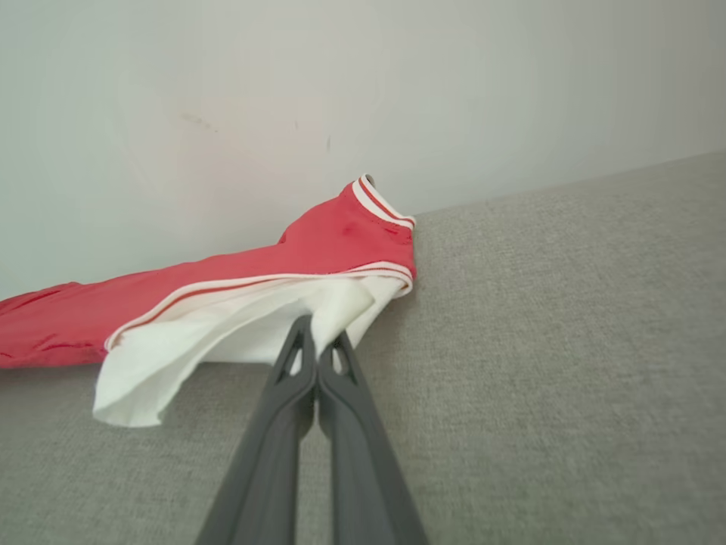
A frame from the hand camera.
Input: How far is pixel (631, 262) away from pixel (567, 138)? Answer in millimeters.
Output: 366
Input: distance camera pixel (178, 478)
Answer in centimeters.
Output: 14.3
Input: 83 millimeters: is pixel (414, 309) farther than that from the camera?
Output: yes
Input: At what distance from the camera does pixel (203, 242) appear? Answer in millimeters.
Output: 602
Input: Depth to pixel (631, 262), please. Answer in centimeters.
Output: 17.9
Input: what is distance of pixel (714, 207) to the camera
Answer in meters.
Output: 0.195
